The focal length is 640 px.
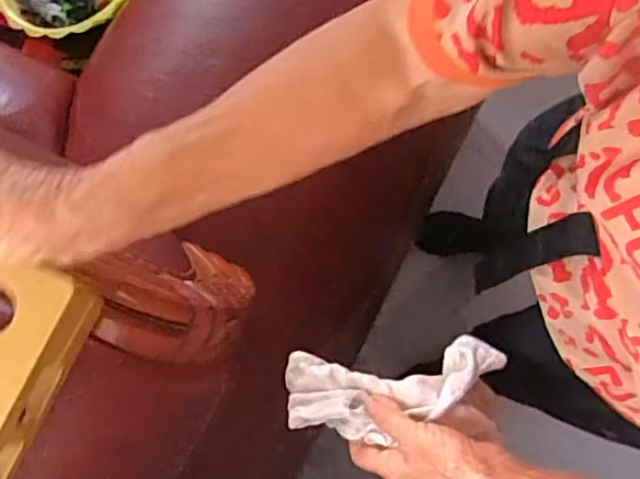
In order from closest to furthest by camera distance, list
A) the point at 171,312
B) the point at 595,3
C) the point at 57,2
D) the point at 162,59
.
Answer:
the point at 595,3
the point at 171,312
the point at 162,59
the point at 57,2

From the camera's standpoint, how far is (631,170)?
30.3 centimetres

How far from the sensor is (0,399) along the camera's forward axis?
1.019 ft

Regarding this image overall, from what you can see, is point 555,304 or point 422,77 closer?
point 422,77

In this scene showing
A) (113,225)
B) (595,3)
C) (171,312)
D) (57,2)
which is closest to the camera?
(595,3)

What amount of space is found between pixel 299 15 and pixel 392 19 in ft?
1.705

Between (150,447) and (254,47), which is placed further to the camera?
(254,47)

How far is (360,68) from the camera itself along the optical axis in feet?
1.080

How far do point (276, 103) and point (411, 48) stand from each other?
7.5cm

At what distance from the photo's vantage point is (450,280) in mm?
1259

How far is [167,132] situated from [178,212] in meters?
0.042

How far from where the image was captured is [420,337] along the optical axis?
125.9cm

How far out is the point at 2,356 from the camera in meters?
0.316

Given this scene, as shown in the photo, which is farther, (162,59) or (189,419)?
(162,59)

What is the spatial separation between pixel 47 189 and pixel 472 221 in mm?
1015

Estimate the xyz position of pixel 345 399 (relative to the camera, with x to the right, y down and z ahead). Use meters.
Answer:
(0.020, 0.125, 0.503)

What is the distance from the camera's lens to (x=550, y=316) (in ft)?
1.639

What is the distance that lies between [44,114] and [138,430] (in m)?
0.428

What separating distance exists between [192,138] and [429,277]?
3.237 feet

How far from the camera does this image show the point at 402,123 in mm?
356

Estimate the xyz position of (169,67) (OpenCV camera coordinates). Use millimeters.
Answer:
(-185, -212, 783)

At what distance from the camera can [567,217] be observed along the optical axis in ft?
1.536

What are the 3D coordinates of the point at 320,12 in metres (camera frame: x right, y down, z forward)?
(0.001, -0.292, 0.825)
